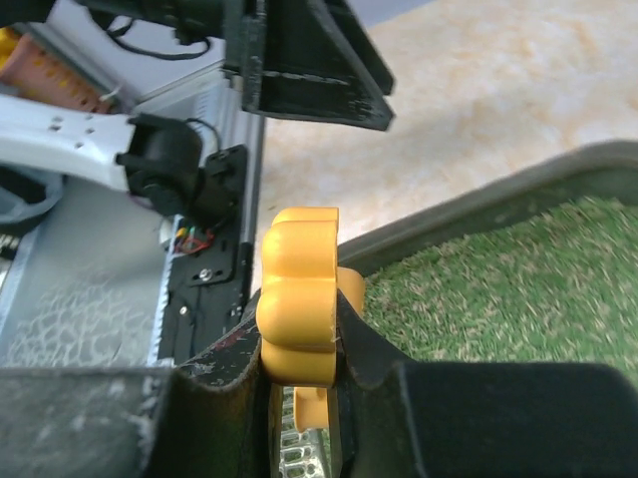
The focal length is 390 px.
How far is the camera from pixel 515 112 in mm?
388

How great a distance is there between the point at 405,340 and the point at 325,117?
198 mm

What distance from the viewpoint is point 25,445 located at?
0.097 ft

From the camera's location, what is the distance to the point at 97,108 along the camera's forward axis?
73.6cm

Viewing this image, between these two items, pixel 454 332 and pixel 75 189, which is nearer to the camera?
pixel 454 332

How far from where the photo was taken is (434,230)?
1.038 ft

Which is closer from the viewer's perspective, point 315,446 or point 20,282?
point 315,446

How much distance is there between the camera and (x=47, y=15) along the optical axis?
23.0cm

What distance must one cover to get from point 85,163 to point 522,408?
433 millimetres

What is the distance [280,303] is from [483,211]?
0.27m

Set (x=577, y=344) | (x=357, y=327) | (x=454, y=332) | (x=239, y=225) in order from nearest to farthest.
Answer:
(x=357, y=327), (x=577, y=344), (x=454, y=332), (x=239, y=225)

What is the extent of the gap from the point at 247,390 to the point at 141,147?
380 mm

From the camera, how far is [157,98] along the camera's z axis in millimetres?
714

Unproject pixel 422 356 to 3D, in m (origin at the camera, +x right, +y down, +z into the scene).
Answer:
(0.084, 0.095, 0.318)

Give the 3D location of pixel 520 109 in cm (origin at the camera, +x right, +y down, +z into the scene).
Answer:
(19.9, -12.8, 38.6)

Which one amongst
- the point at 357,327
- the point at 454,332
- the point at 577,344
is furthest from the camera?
the point at 454,332

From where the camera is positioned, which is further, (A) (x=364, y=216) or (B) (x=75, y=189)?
(B) (x=75, y=189)

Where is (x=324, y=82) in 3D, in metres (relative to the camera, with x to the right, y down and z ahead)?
(0.003, -0.086, 0.217)

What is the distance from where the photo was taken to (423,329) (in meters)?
0.33

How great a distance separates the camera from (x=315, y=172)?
47.4 cm

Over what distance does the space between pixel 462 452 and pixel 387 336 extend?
316mm

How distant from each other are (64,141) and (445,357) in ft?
1.29

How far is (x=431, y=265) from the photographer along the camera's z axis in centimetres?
33.5
